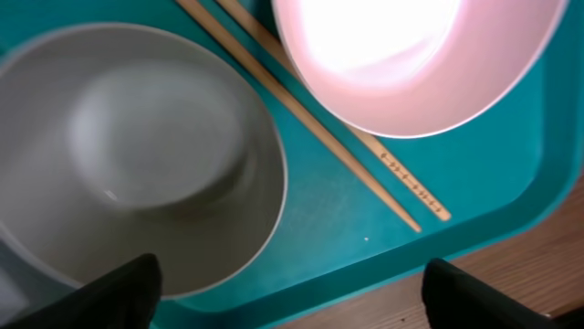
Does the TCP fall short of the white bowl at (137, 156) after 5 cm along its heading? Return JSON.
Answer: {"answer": true}
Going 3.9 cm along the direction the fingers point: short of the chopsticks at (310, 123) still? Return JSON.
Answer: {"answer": true}
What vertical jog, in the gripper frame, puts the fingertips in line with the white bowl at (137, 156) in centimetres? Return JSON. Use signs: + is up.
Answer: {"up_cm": 0.5}
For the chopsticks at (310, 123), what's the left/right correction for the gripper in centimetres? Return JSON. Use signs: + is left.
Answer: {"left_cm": -1.1}
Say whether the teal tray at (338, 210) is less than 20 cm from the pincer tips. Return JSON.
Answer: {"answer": true}
